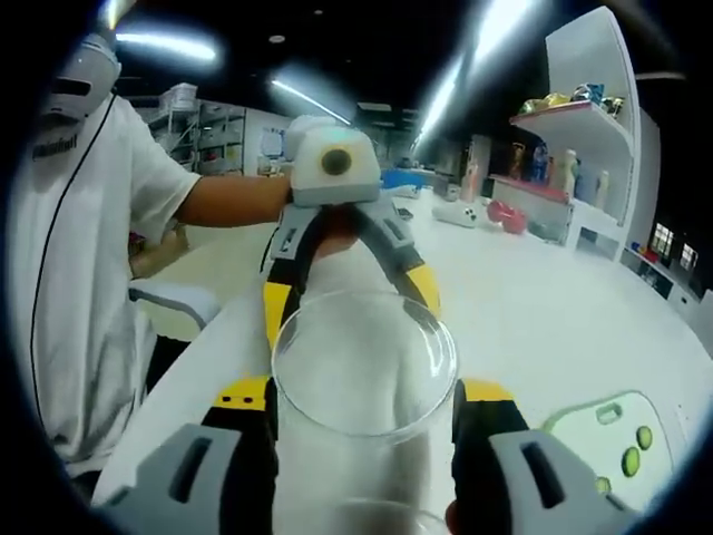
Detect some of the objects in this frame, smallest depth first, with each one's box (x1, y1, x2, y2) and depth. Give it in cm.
- red dumbbell: [487, 201, 527, 234]; 55.4 cm
- blue bottle: [530, 143, 548, 185]; 69.3 cm

